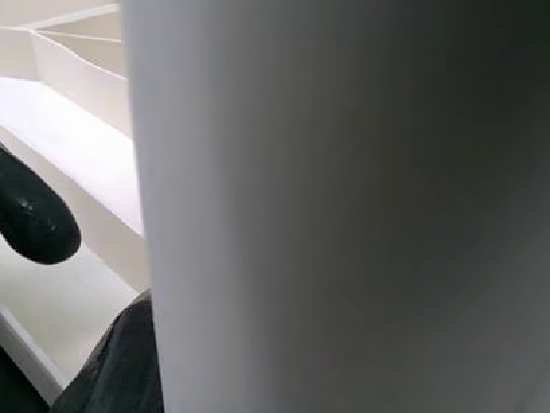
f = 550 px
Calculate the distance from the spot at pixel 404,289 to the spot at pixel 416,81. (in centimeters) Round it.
2
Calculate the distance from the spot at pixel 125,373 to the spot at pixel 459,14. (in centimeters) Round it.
5
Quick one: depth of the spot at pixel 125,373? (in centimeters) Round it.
6
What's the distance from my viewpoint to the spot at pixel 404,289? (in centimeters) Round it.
5
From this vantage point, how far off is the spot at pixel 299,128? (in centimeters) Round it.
5
